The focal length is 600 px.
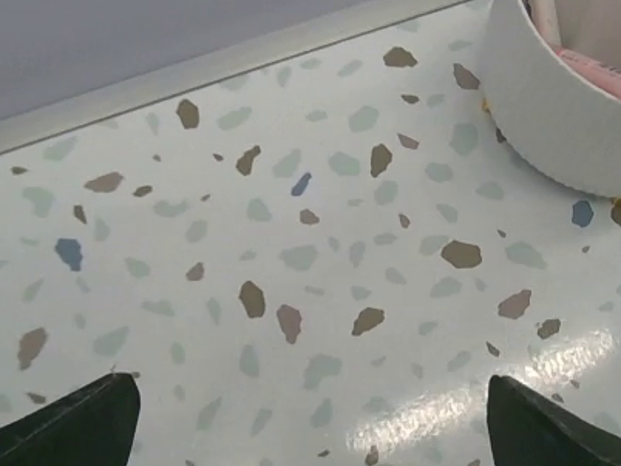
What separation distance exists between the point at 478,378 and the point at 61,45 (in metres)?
0.296

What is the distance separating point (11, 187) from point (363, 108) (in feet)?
0.667

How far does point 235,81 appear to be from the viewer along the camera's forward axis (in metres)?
0.367

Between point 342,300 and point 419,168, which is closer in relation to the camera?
point 342,300

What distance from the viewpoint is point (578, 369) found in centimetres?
29.0

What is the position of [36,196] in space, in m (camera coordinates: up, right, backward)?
(0.019, -0.152, -0.344)

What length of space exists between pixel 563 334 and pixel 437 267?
72mm

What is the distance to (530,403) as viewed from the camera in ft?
0.374

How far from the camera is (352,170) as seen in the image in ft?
1.113

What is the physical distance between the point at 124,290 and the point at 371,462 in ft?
0.508

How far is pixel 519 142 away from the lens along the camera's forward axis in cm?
30.9

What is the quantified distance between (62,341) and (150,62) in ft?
0.575

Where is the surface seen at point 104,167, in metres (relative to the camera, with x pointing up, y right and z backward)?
(0.036, -0.115, -0.349)

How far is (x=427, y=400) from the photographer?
28.9cm

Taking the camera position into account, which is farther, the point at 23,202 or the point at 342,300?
the point at 23,202

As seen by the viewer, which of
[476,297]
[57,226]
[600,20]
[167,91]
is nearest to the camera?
[600,20]

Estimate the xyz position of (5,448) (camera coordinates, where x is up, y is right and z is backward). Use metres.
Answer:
(-0.034, -0.049, -0.095)

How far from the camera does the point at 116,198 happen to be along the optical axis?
1.119 feet

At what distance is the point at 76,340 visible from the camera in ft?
1.022

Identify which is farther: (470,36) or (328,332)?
(470,36)

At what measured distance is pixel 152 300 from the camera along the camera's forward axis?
0.317 metres

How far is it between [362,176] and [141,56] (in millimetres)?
157

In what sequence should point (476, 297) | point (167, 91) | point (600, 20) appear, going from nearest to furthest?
1. point (600, 20)
2. point (476, 297)
3. point (167, 91)
